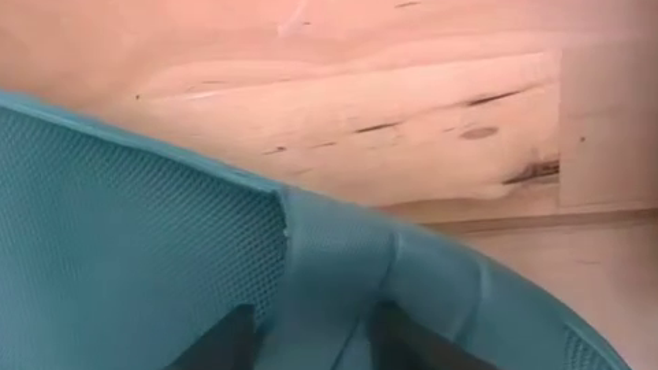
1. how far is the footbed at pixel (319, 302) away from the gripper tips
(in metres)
0.004 meters
